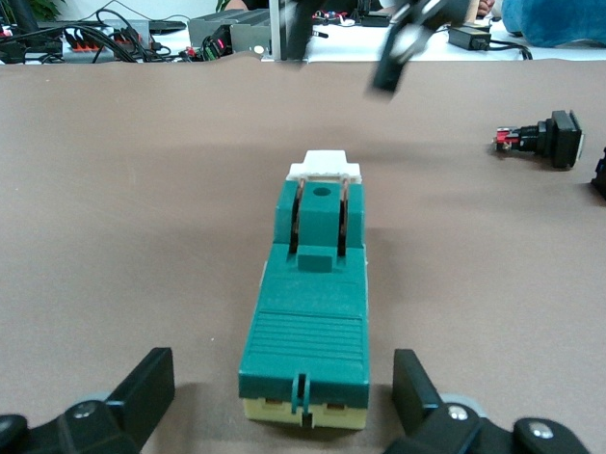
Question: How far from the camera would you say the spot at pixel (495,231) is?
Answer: 23.5 centimeters

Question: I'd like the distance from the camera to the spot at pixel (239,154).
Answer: 33.7 centimeters

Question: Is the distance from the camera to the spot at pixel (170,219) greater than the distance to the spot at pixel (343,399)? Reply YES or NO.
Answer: YES

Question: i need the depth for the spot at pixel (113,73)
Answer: 60.9 centimeters

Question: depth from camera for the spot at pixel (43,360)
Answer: 16.1 centimeters

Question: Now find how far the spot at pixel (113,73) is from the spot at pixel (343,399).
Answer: 66.0 centimeters

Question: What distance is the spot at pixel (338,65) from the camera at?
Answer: 63.2 centimeters

